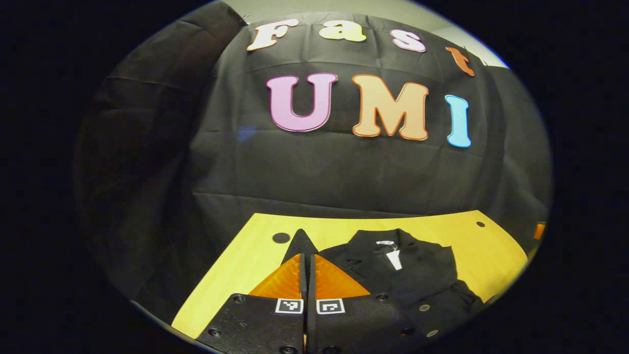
Compute the depth of the surface at [362, 187] in camera coordinates.
25.2 inches
Distance of the surface at [225, 178] from the lens?
27.3 inches
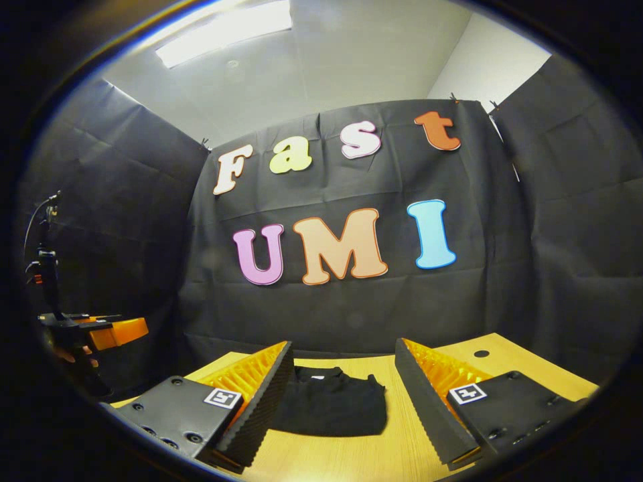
Compute the depth of the surface at [218, 217] in camera coordinates.
46.4 inches
Distance of the surface at [238, 183] from the lens?
46.4 inches
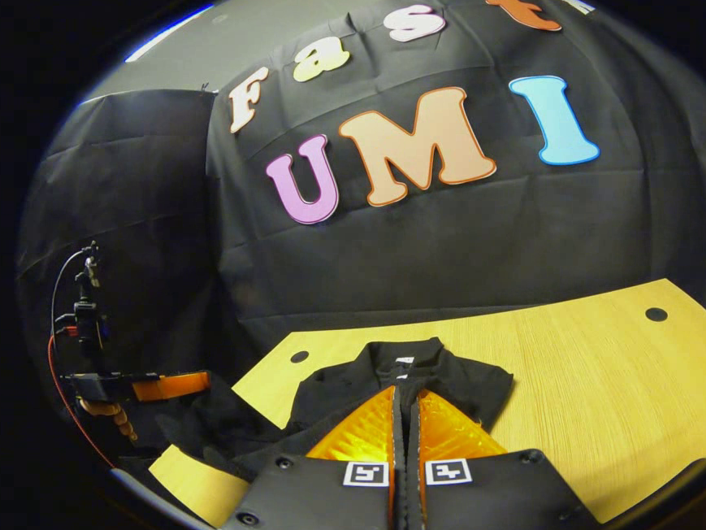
Compute the depth of the surface at [581, 278] in camera coordinates.
19.9 inches
Distance of the surface at [599, 185] from the lens?
16.5 inches
